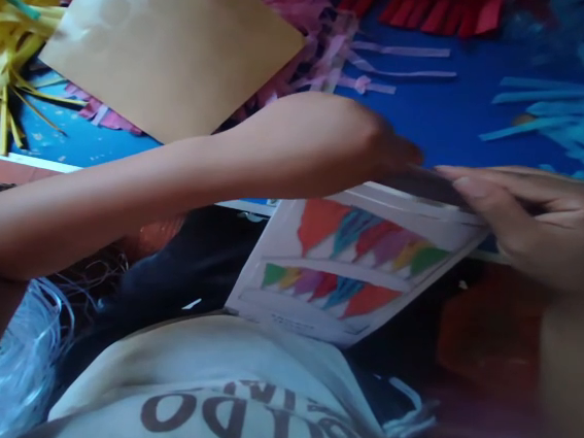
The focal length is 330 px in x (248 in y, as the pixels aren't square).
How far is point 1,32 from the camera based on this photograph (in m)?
0.258

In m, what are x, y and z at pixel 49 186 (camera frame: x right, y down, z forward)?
(-0.144, -0.026, 0.171)

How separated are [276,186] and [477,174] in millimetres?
129

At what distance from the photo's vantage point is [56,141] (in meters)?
0.275

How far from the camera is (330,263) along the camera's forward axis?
0.282 metres

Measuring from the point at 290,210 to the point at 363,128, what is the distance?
111 millimetres

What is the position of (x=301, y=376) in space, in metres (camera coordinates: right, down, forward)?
(0.007, 0.194, 0.312)

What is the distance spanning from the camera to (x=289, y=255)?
0.286 meters

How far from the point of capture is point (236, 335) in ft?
1.094

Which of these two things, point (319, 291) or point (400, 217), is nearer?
point (400, 217)

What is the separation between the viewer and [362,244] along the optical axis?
0.261 meters

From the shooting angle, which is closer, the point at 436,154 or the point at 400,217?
the point at 400,217

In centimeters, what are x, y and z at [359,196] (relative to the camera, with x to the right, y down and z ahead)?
(4.5, -2.1, 23.8)

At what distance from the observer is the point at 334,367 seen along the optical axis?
348 mm

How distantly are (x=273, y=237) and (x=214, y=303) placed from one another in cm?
14.7

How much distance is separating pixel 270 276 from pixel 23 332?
1.141ft

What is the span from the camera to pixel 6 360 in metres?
0.346

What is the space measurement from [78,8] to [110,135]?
0.466ft

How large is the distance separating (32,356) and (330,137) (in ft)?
1.617

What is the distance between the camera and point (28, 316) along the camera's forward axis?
0.365 metres
